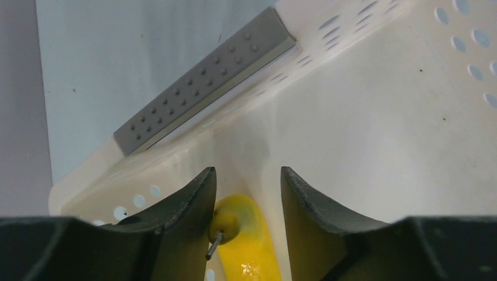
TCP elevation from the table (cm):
2.8
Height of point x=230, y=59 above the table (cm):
8.3
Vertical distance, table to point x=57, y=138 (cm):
0.0
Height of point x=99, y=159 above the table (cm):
8.2
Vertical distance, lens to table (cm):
16.3
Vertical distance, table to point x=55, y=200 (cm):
8.3
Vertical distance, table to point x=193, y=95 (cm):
8.3
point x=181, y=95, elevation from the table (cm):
8.3
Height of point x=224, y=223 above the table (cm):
4.8
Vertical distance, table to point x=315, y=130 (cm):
0.0
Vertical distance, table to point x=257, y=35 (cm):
8.3
